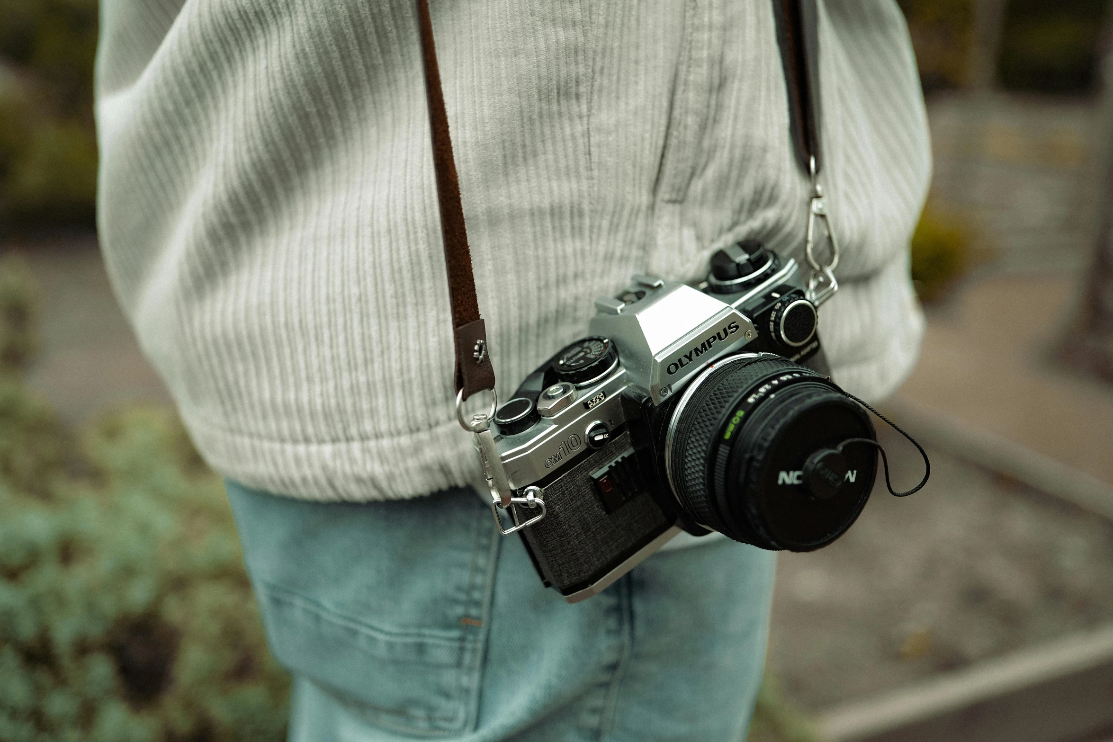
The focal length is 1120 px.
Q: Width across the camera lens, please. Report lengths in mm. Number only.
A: 59
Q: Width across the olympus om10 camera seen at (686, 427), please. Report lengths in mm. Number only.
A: 114
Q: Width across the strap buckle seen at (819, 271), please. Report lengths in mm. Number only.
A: 12
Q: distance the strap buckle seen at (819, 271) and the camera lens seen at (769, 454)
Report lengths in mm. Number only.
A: 97
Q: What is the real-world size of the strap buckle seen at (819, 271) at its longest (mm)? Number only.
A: 53
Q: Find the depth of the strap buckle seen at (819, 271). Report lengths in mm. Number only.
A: 415
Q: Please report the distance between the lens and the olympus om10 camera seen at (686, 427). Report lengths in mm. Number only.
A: 372
